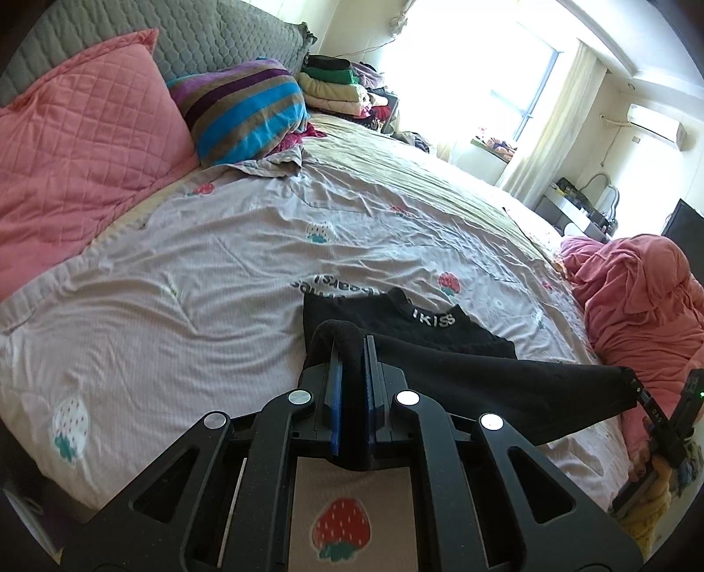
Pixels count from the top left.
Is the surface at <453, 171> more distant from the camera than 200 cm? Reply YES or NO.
NO
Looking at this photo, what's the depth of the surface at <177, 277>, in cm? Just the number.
32.9
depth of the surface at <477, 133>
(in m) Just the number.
2.448
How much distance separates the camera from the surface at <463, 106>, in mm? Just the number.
2250
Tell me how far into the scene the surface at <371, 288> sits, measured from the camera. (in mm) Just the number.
460
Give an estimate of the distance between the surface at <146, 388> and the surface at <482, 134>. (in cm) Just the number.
327.9
